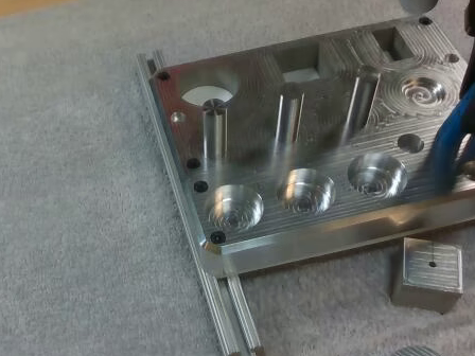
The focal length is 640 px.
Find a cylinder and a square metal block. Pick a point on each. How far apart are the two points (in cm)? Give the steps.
Cylinder: at (213, 107), depth ≈ 43.6 cm
Square metal block: at (428, 283), depth ≈ 43.6 cm
Gap in the image plane ≈ 18.7 cm
Depth gap = 43.6 − 43.6 = 0.0 cm
Total distance = √(gap in the image plane² + depth gap²) = √(18.7² + 0.0²) = 18.7 cm
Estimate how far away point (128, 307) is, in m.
0.471
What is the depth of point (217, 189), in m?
0.454
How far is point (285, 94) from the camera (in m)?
0.438
